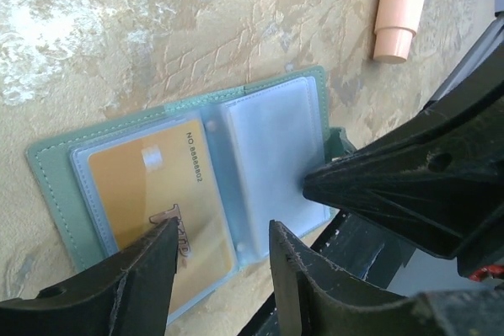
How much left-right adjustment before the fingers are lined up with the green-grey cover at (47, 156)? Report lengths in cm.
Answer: 6.4 cm left.
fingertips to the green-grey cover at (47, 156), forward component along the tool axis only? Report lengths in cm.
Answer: 0.7 cm.
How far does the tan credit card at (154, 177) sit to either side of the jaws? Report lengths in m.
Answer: 0.029 m left.
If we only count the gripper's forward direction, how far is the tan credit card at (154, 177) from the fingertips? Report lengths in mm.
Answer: 15 mm.
